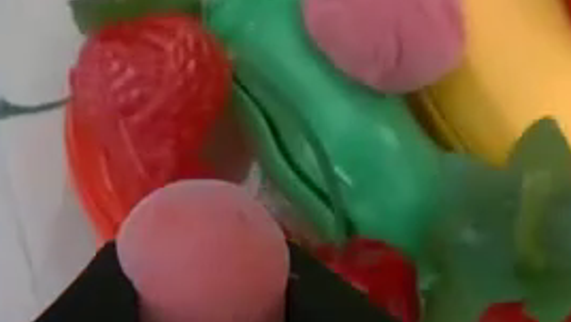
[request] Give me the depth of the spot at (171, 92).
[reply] approximately 13.1 cm
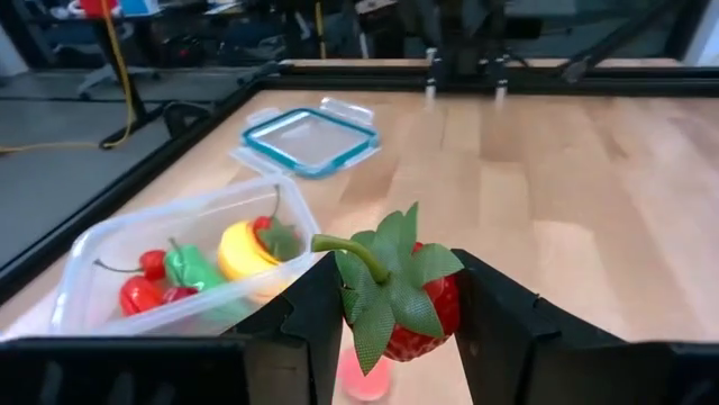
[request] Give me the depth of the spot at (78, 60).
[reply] approximately 356.5 cm
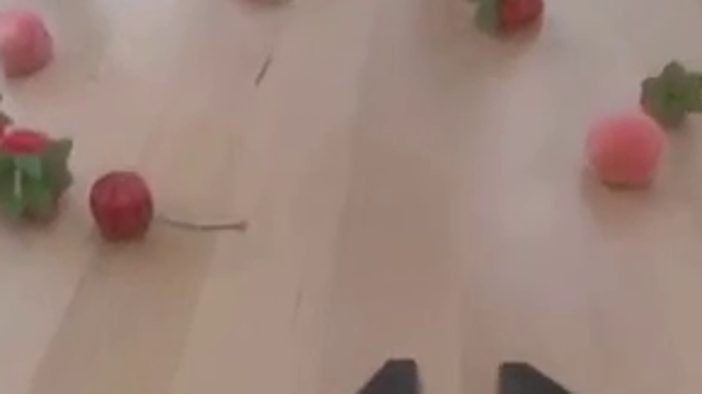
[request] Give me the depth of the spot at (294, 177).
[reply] approximately 34.2 cm
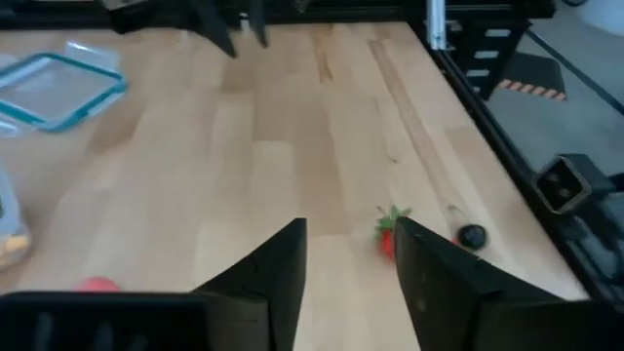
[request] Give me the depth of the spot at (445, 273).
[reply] approximately 6.8 cm
